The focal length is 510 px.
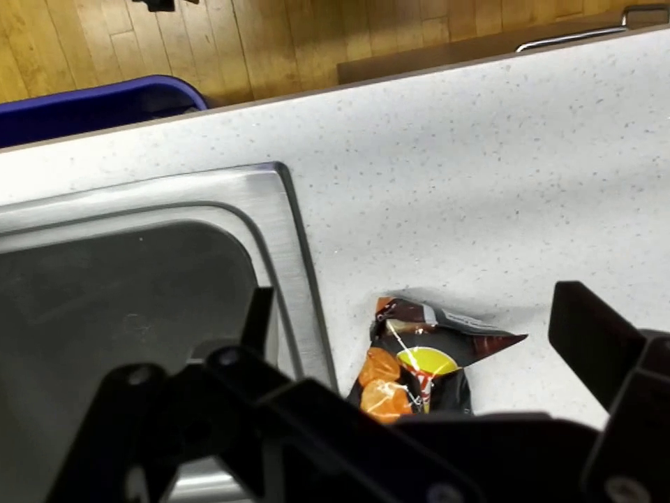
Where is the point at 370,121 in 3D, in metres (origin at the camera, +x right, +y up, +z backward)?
(0.026, 0.095, -0.375)

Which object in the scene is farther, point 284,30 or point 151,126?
point 284,30

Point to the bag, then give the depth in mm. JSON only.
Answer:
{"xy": [414, 350], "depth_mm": 372}

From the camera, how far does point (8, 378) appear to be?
544mm

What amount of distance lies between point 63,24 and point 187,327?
97.5 cm

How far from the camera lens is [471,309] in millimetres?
438

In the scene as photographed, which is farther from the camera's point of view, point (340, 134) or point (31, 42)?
point (31, 42)

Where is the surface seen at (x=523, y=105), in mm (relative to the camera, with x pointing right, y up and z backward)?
(136, 106, -372)

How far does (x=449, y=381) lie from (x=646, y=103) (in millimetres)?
255

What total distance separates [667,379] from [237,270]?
1.253 feet

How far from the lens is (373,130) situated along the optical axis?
0.378m

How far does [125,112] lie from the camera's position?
72.9 cm

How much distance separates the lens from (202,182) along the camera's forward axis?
15.26 inches

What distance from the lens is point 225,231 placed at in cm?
41.5

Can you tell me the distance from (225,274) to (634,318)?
354mm

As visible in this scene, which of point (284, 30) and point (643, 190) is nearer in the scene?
point (643, 190)

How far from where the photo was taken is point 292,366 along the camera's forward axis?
1.502ft

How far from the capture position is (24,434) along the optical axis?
1.904ft
